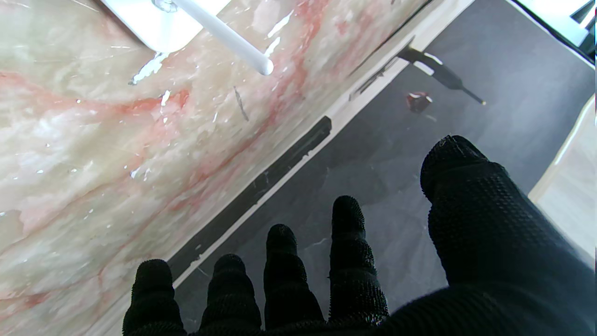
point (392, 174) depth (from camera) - 60.2 cm
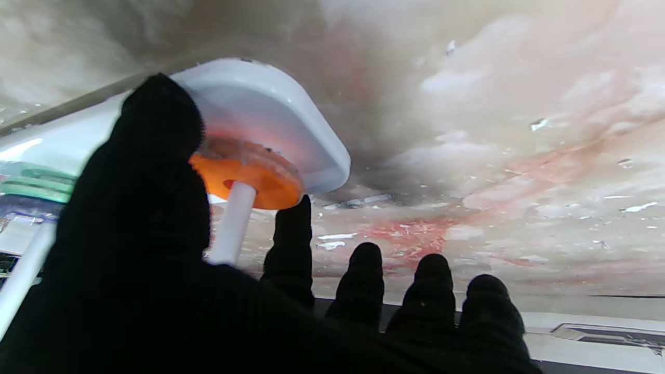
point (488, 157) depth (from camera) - 12.5 cm
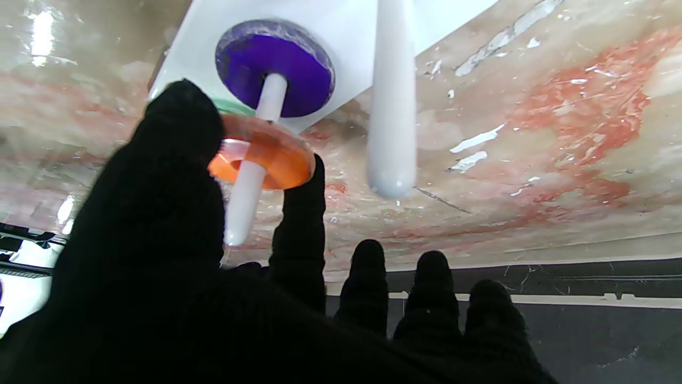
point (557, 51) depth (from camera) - 14.2 cm
